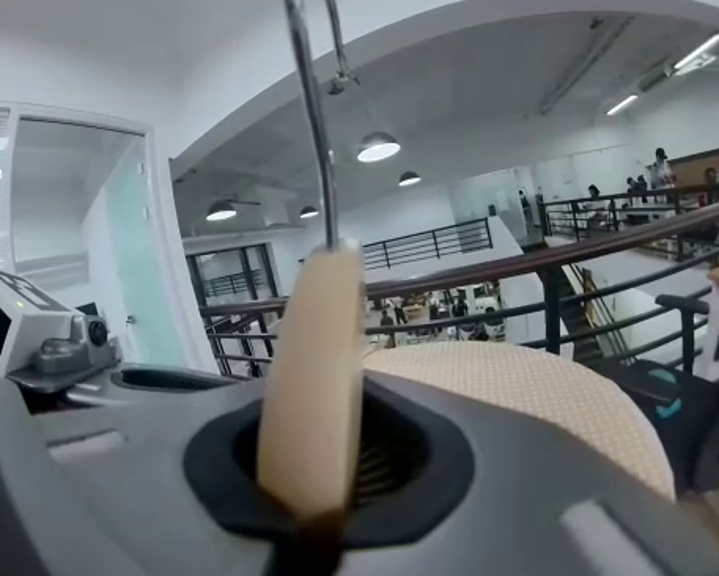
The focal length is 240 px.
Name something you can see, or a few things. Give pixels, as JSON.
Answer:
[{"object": "metal hook", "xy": [306, 59]}, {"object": "pale wooden clothes hanger", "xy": [310, 376]}]

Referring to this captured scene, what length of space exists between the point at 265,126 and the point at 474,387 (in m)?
4.687

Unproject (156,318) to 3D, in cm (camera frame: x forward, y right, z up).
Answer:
(143.0, -150.2, -28.4)

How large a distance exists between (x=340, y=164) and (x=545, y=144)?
5.830 m

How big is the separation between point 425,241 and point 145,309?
21.760 ft

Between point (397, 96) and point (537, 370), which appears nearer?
point (537, 370)

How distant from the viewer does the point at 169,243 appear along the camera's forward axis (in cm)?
131.3

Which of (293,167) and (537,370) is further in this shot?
(293,167)

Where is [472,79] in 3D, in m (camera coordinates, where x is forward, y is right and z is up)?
(3.226, 2.252, 3.786)

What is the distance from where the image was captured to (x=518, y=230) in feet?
20.947

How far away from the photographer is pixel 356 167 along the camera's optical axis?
20.618 ft

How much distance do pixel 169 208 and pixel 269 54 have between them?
4.059 ft

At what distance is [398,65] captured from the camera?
2704mm

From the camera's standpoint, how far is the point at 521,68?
9.332 feet

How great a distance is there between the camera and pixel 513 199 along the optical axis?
6.168 metres

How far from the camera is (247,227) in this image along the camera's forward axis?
4924 millimetres

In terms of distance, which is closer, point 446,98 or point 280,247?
point 446,98

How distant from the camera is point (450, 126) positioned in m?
5.319
